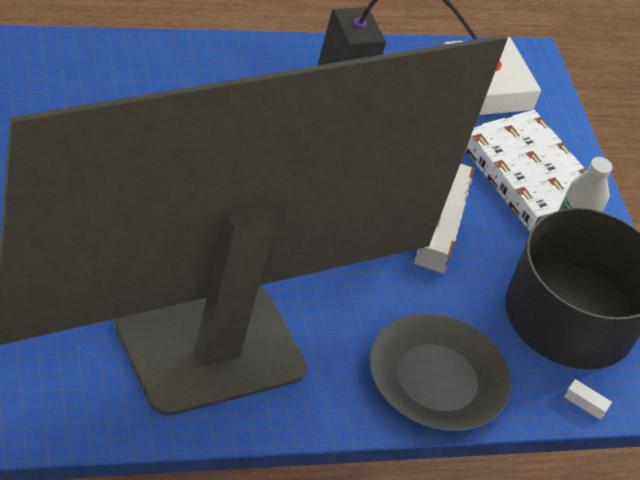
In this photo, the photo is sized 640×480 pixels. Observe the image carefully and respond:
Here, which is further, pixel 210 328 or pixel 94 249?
pixel 210 328

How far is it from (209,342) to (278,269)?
0.418 feet

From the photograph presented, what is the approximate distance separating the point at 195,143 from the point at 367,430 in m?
0.50

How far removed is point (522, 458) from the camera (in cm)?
289.3

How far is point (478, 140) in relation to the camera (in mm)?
2369

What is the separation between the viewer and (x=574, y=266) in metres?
2.27

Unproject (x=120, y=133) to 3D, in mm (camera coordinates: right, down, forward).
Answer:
(-210, -112, 1647)

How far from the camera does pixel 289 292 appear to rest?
7.011ft

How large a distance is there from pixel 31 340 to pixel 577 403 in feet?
2.39

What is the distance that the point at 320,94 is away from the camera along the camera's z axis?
68.63 inches

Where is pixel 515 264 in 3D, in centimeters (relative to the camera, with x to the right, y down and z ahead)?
(28.3, 3.5, 225.9)

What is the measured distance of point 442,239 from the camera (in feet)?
7.24

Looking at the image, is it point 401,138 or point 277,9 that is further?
point 277,9

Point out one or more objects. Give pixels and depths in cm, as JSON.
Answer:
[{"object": "pot", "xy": [585, 278], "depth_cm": 226.3}, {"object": "block", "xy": [587, 399], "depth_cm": 209.1}]

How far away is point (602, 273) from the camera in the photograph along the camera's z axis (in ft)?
7.44

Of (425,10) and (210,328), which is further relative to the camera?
(425,10)

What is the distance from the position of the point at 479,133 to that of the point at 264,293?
0.48 m

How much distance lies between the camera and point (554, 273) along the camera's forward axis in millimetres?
2257
